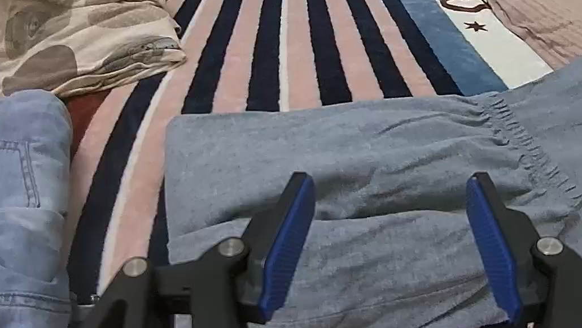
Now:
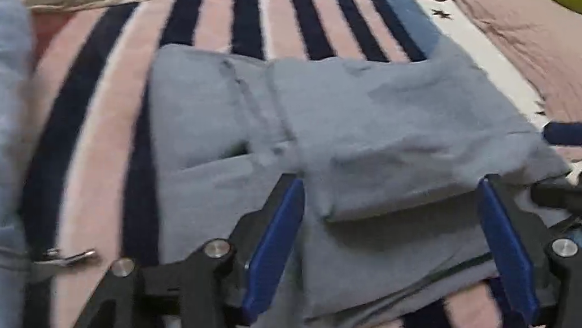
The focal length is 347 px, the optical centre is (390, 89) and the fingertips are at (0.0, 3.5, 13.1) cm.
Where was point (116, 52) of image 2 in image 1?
[145, 126]
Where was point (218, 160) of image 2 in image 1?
[224, 222]
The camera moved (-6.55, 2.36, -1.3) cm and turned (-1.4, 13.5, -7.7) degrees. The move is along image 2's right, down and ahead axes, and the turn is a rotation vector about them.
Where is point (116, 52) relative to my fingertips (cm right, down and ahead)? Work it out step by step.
Same point in image 1: (145, 126)
Lens distortion: significant, but it mostly cancels in the depth
With the camera's turn undone = (145, 126) rotated by (1.4, -13.5, 7.7) degrees = (-8, 78)
Parallax in x = -8 - 116 = -124 px
Pixels from centre = -8 - 390 = -398 px
Depth = (focal length * move right - pixels from centre * move ahead) / parallax = (347 * (-6.55) - (-398) * (-1.3)) / (-124) = (-2272.85 - 517.4) / (-124) = -2790.25 / (-124) = 22.5 cm
Right of the camera ≈ -23.2 cm
Down from the camera ≈ -3.1 cm
From the fingertips = (right, down, depth) - fingertips = (-23.2, -3.1, 22.5) - (0.0, 3.5, 13.1) = (-23.2, -6.6, 9.4) cm
Between the fingers? no
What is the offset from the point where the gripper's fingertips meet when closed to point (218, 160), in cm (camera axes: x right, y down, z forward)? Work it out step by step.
Same point in image 1: (224, 222)
Lens distortion: too large to triangulate
Depth by eye ≈ 14.8 cm
Right of the camera ≈ -8.2 cm
Down from the camera ≈ 3.4 cm
From the fingertips = (right, down, depth) - fingertips = (-8.2, 3.4, 14.8) - (0.0, 3.5, 13.1) = (-8.2, -0.1, 1.7) cm
Between the fingers? no
